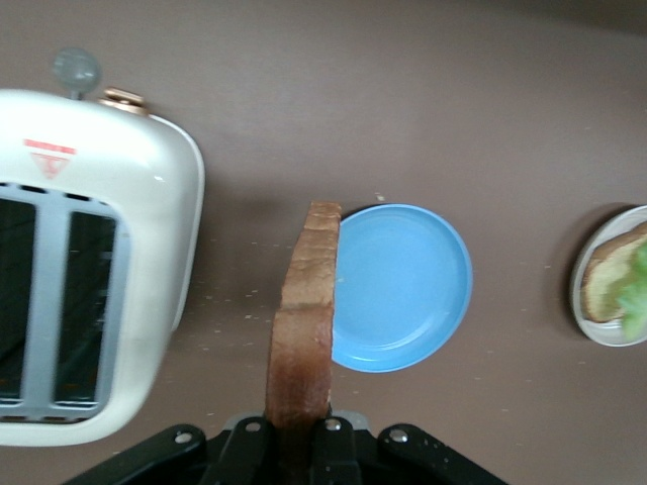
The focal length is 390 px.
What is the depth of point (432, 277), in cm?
45.8
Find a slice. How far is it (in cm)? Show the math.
Position in the image: (303, 324)
Edge pixels: (271, 337), (332, 341)
Size in pixels = sqrt((332 - 271)^2 + (341 - 337)^2) = 61 px
Actual size: about 2.0 cm
Depth = focal length * actual size / size in pixels = 390 * 2.0 / 61 = 12.8 cm
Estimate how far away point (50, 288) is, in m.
0.230
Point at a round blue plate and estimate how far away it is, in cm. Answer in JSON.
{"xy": [399, 287], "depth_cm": 45.5}
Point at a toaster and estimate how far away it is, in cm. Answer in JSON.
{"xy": [91, 263], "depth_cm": 25.6}
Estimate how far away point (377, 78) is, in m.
0.395
